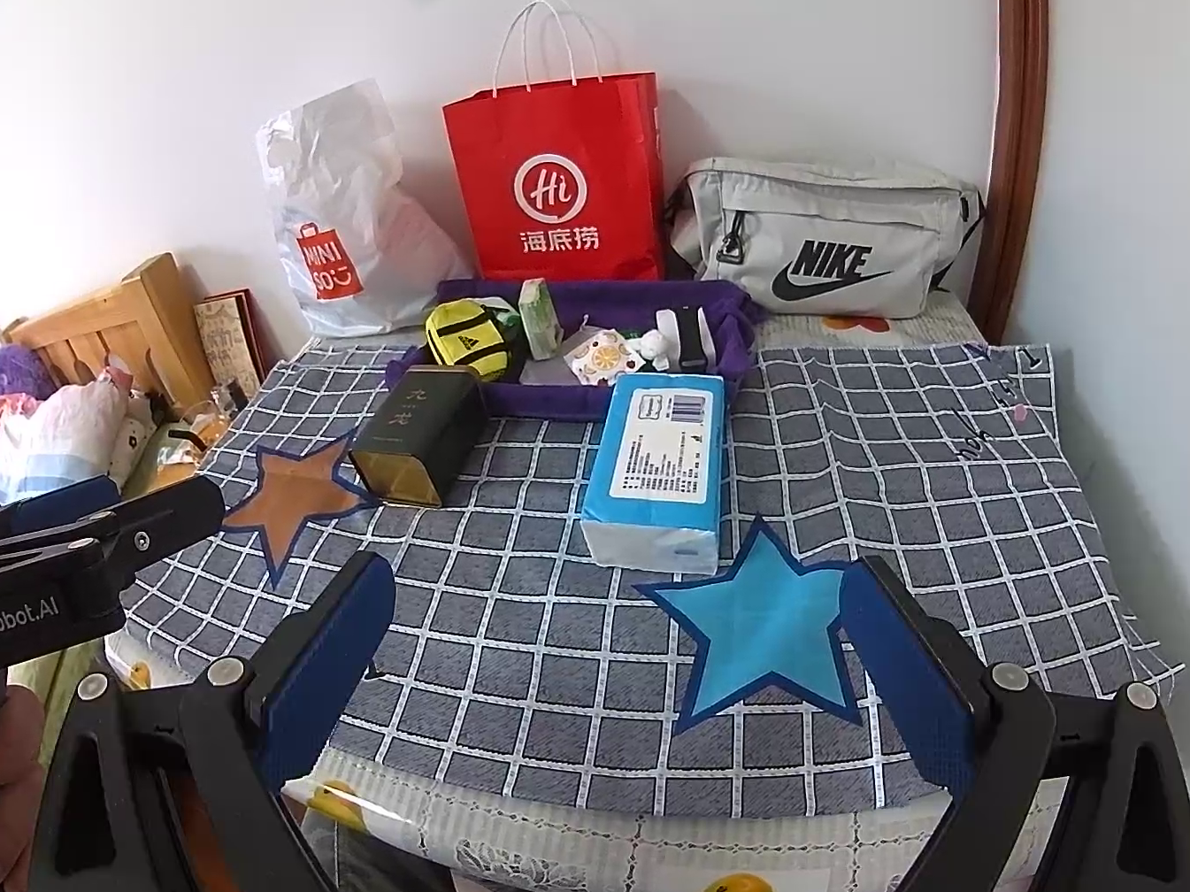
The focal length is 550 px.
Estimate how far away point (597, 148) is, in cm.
55.5
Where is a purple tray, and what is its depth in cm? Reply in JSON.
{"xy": [624, 306], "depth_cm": 64.7}
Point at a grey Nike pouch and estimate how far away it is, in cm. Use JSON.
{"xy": [860, 238], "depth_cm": 55.8}
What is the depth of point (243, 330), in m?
0.872
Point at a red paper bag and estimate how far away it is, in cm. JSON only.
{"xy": [560, 162], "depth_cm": 57.0}
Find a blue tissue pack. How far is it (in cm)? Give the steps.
Location: (653, 486)
Opposite edges: (592, 468), (721, 475)
Size in pixels = √((721 − 592)² + (475 − 468)²) = 129 px
Real size ≈ 9.1 cm
Depth = focal length × real size ÷ size in pixels = 550 × 9.1 ÷ 129 = 38.8 cm
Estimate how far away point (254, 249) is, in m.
0.811
